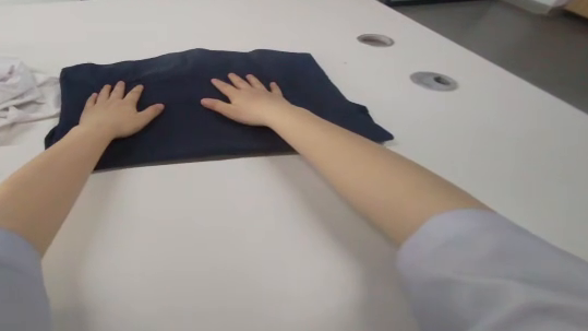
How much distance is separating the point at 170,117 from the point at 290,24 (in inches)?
19.43

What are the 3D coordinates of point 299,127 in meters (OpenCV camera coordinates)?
(0.009, -0.059, 0.441)

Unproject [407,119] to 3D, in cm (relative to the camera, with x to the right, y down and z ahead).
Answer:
(15.7, -9.3, 57.9)

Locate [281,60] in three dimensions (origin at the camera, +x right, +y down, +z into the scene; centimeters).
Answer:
(-0.9, -24.8, 62.4)

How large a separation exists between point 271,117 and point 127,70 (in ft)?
0.930

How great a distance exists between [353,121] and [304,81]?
4.86 inches

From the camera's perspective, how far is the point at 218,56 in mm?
587

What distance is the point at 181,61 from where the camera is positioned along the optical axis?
1.816 ft

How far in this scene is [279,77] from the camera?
592 mm

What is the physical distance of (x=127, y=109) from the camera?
1.453ft

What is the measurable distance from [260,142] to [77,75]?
33.3 cm

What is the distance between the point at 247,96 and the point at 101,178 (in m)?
0.258

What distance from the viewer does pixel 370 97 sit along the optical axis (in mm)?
598

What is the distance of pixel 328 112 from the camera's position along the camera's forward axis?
1.782 feet

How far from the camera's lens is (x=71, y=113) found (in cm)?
42.6

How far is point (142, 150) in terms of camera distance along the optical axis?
1.442ft

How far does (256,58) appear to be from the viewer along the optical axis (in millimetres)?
612

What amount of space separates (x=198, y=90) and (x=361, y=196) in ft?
0.958
